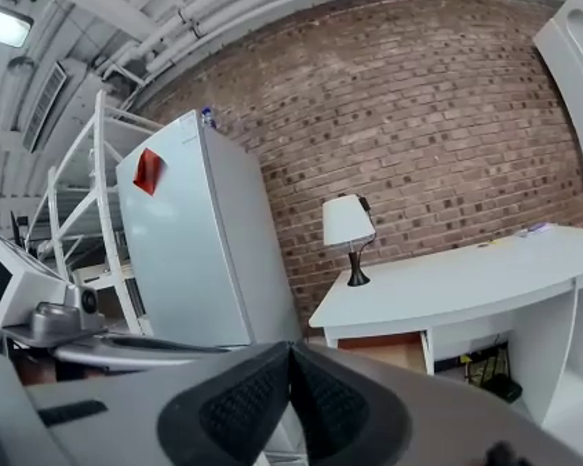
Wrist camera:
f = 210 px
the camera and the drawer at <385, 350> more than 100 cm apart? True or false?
false

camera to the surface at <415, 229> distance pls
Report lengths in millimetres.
It's 1012 mm away.

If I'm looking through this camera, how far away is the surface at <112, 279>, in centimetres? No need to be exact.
I'd say 78 cm.

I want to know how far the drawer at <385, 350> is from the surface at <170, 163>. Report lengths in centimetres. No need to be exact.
approx 103 cm

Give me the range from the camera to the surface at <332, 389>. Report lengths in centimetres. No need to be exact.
I'd estimate 7 cm.

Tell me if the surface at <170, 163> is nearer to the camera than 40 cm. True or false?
false

